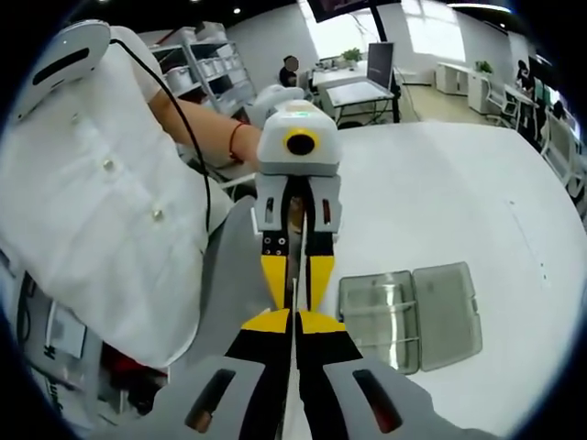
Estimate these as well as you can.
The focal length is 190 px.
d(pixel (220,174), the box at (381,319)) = 111.5 cm
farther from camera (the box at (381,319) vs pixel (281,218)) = The box at (381,319)
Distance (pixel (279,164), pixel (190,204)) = 13.6 cm
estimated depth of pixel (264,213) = 17.1 cm
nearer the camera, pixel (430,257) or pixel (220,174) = Pixel (430,257)
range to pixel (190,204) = 22.5 cm
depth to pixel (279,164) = 17.0 cm
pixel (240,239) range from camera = 30.9 cm
